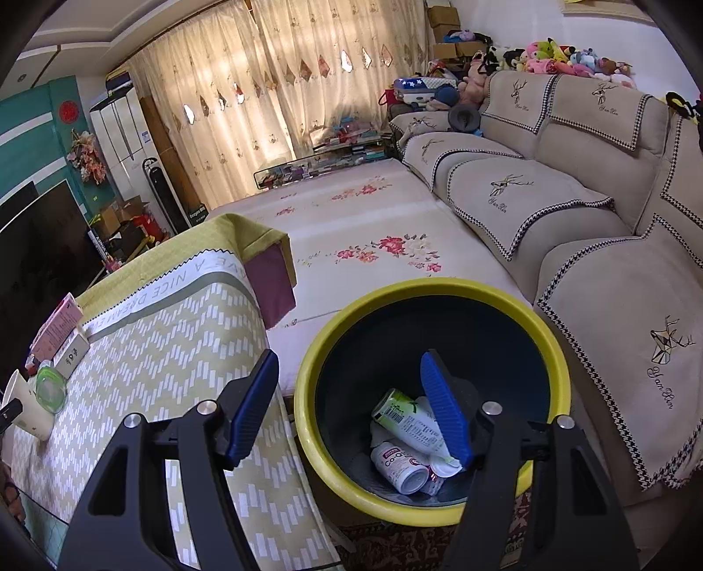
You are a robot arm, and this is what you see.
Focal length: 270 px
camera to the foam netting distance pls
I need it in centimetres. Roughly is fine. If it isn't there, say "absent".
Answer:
absent
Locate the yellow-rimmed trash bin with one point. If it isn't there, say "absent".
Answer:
(439, 290)
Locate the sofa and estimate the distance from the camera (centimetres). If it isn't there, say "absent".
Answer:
(571, 219), 60 cm
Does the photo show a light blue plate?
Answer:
No
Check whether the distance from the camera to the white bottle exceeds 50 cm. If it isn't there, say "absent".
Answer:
No
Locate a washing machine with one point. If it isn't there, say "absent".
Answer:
absent
